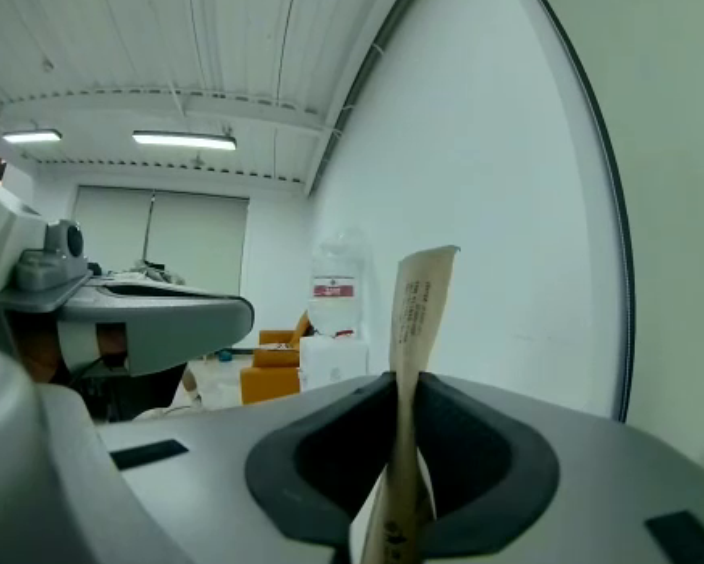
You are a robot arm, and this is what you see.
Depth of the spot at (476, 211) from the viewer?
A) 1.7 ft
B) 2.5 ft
A
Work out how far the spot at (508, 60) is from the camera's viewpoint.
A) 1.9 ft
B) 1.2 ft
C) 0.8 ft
B
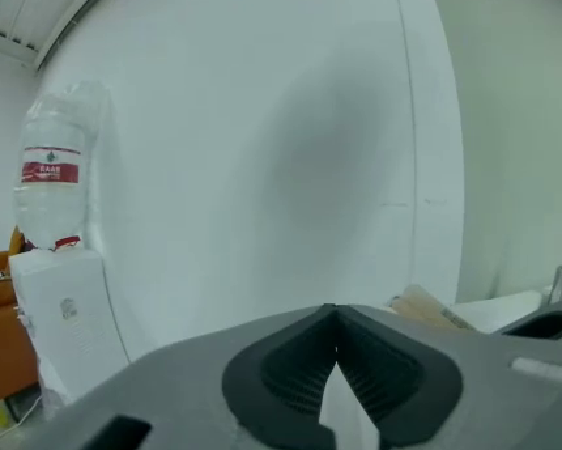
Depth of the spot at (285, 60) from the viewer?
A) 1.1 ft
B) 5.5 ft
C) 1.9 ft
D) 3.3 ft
A
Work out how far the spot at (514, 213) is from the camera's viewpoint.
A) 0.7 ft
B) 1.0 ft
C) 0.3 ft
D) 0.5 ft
B
